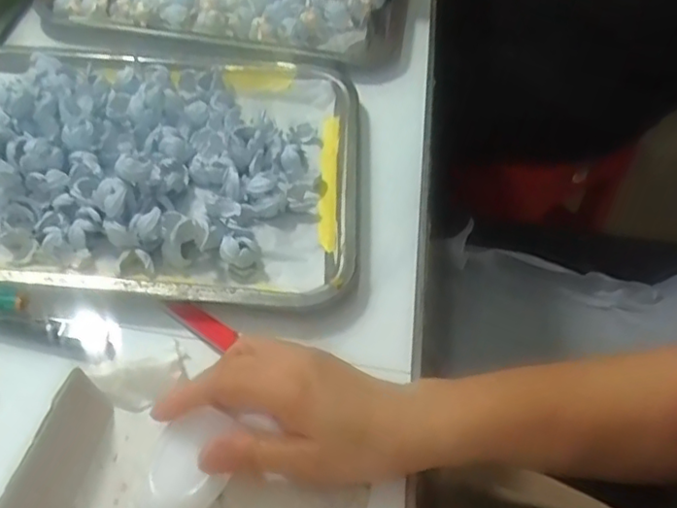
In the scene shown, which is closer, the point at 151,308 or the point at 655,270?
the point at 151,308

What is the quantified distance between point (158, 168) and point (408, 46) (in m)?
0.293

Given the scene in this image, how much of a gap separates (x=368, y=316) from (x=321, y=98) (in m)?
0.225

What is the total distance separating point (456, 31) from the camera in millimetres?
918

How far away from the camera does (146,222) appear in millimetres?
439

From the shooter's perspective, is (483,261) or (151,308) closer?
(151,308)

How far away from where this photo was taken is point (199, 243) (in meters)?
0.443

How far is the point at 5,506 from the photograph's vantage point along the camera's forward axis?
282 mm

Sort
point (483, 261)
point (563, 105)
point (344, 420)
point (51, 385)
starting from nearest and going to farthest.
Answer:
point (344, 420), point (51, 385), point (483, 261), point (563, 105)

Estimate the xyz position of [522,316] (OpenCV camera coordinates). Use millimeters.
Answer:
(255, 88, 927)

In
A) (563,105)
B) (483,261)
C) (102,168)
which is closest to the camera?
(102,168)

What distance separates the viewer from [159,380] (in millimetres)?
368

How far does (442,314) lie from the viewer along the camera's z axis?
0.926 m

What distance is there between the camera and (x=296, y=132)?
0.534 m

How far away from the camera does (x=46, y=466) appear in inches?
12.08

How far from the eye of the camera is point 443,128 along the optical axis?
113.2 centimetres

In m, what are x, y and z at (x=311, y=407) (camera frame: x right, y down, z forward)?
(-0.014, 0.079, 0.324)

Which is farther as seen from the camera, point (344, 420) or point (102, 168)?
point (102, 168)

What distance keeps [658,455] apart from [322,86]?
0.381 metres

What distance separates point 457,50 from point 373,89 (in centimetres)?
41.2

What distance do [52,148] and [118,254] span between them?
0.100m

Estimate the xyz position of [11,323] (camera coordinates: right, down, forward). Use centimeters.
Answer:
(-21.1, 4.5, 39.3)

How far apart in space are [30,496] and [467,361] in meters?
0.728
